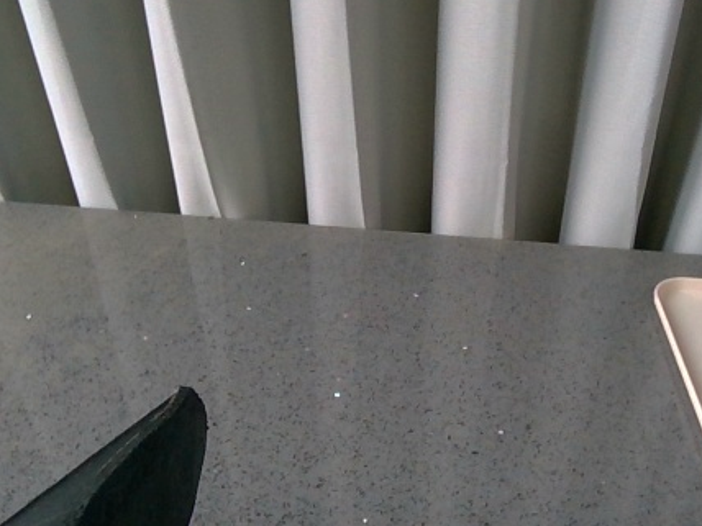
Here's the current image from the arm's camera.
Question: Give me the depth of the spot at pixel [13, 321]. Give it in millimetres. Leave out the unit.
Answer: 556

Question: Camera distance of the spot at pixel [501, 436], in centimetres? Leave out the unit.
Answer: 42.1

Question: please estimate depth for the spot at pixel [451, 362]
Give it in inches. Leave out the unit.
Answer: 19.2

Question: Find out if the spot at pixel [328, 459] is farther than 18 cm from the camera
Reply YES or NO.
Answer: YES.

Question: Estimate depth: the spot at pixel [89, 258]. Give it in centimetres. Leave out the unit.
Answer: 64.3

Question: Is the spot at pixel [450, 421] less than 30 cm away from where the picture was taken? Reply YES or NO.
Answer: NO.

